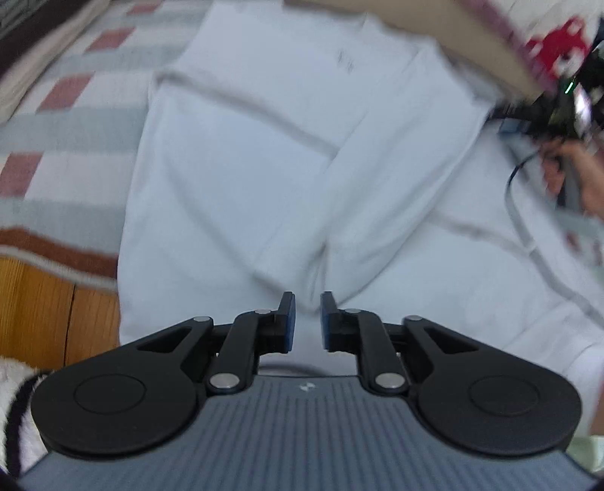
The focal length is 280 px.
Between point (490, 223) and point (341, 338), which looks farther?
point (490, 223)

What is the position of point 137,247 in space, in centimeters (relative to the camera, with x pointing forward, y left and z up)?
(18.5, 12.7, -0.8)

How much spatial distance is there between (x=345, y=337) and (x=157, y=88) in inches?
12.29

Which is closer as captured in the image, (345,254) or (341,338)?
(341,338)

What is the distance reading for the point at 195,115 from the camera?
24.5 centimetres

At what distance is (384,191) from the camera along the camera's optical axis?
26.2cm

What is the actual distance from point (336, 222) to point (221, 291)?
0.108 metres

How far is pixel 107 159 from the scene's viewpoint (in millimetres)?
207

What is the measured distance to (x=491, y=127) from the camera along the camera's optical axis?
0.411 meters

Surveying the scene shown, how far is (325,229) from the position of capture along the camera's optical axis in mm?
230

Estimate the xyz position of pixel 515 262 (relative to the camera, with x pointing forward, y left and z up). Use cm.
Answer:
(28.2, -26.4, -3.2)

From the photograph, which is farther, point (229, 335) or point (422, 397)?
point (229, 335)

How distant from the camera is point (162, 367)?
61mm

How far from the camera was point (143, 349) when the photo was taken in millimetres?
71

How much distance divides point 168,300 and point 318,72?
312mm

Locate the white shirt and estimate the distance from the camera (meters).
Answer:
(264, 151), 0.247 meters

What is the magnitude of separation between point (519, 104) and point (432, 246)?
0.250m

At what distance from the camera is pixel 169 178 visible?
0.213 meters
